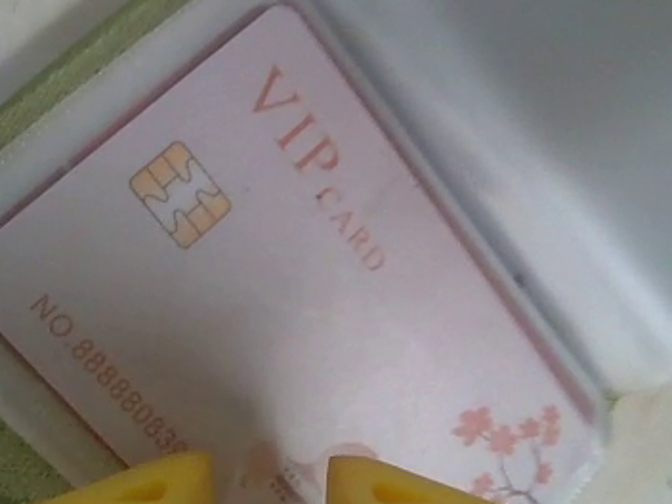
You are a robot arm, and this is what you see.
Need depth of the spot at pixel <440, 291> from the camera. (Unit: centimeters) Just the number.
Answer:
11.1
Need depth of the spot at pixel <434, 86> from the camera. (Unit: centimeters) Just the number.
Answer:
11.2
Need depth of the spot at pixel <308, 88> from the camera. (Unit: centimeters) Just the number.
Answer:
10.0
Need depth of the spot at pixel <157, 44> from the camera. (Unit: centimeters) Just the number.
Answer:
9.2
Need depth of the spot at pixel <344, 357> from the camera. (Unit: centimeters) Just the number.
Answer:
10.4
